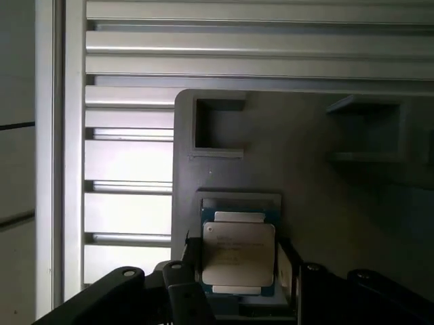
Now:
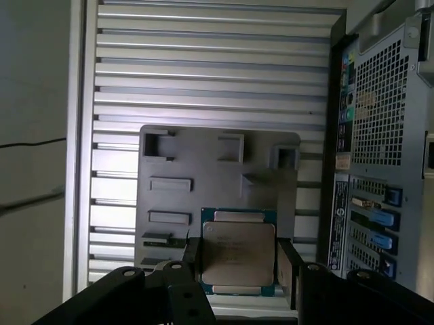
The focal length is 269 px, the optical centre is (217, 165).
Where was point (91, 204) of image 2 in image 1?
[85, 242]
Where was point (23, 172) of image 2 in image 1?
[10, 181]
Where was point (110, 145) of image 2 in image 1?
[118, 133]
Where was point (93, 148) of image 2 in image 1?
[85, 138]
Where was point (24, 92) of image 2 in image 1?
[8, 87]
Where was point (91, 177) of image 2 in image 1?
[84, 192]
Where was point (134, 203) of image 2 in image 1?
[166, 239]
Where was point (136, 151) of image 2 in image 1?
[167, 141]
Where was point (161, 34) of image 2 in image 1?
out of view
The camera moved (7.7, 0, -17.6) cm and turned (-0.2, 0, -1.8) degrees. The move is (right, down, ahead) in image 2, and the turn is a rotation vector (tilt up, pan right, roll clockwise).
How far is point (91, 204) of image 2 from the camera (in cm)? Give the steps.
In image 1: (85, 242)
Lens distortion: small
Corrected for the turn = (85, 242) rotated by (0.2, 0, 1.8) degrees = (83, 237)
Disparity in y = 237 - 204 = 33 px
Pixels from centre = 237 - 165 = 72 px
Depth = (focal length * move down - pixels from centre * move ahead) / disparity = (269 * 0 - 72 * (-17.6)) / 33 = (0 - (-1267.2)) / 33 = 1267.2 / 33 = 38.4 cm
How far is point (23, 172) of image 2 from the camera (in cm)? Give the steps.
In image 1: (10, 181)
Lens distortion: small
Corrected for the turn = (10, 181) rotated by (0.2, 0, 1.8) degrees = (10, 174)
Disparity in x = 10 - 23 = -13 px
Pixels from centre = 10 - 217 = -207 px
Depth = (focal length * move right - pixels from centre * move ahead) / disparity = (269 * 7.7 - (-207) * (-17.6)) / (-13) = (2071.3 - 3643.2) / (-13) = -1571.9 / (-13) = 120.9 cm
